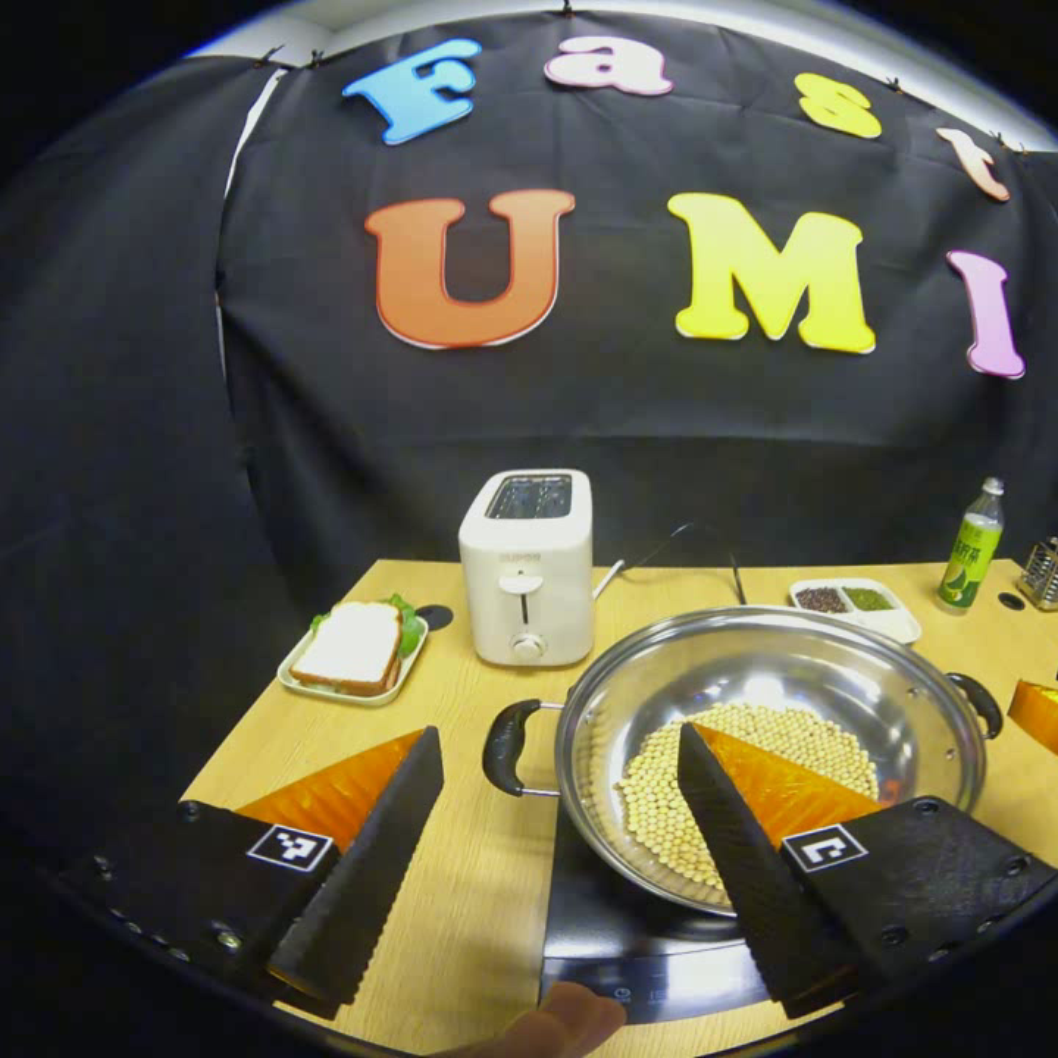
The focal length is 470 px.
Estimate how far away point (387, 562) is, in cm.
67.7
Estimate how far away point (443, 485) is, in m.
0.682
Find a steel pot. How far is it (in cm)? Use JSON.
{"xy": [782, 661], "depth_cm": 32.5}
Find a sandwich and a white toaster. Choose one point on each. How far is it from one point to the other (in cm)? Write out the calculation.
Sandwich: at (356, 654), depth ≈ 40.1 cm
White toaster: at (523, 566), depth ≈ 39.6 cm
Gap across the image ≈ 19.1 cm
Depth gap = 40.1 - 39.6 = 0.5 cm
Total distance = √(gap across the image² + depth gap²) = √(19.1² + 0.5²) = 19.1 cm
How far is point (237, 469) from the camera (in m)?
0.571
